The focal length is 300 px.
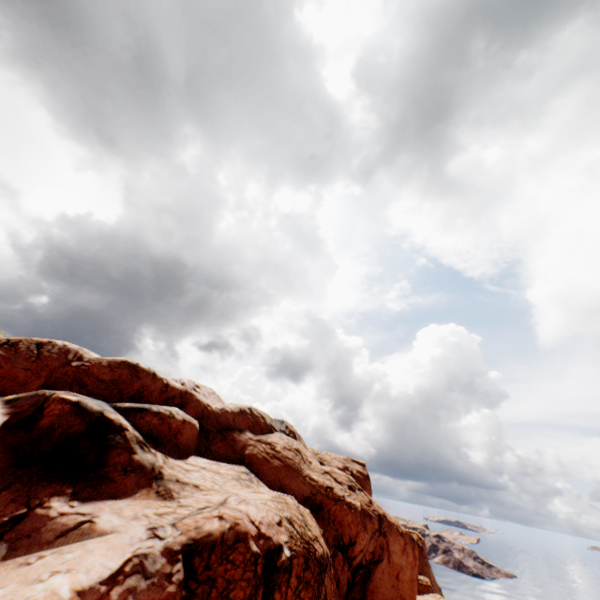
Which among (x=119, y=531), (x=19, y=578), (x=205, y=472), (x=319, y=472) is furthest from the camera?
(x=319, y=472)

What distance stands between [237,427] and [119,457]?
44.7ft

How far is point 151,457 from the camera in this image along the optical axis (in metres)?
19.0

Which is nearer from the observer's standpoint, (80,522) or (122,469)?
(80,522)

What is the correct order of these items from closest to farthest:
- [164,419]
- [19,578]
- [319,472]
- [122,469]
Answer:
[19,578], [122,469], [164,419], [319,472]

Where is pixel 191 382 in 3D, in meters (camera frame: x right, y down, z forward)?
(-13.98, 10.71, 38.72)

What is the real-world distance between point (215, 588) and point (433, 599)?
1361 inches

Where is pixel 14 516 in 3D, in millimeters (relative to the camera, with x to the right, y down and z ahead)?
(-12460, 9432, 13094)

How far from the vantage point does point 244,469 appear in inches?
992

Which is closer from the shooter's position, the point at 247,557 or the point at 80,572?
the point at 80,572

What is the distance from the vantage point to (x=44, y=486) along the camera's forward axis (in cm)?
1494

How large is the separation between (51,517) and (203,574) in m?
7.42

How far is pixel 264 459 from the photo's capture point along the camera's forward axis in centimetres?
2750

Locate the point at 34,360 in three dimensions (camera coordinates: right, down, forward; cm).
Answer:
(-2085, 474, 2353)

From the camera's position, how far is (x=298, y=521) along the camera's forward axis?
58.5 feet

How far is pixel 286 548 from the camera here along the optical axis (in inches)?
596

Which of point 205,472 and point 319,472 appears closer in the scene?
point 205,472

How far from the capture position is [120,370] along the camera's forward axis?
84.1ft

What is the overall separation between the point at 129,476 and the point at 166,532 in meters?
5.01

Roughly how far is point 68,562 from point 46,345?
65.6ft

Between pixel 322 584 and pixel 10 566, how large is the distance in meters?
13.9

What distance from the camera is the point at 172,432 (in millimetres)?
23344

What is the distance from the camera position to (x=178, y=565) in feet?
41.2
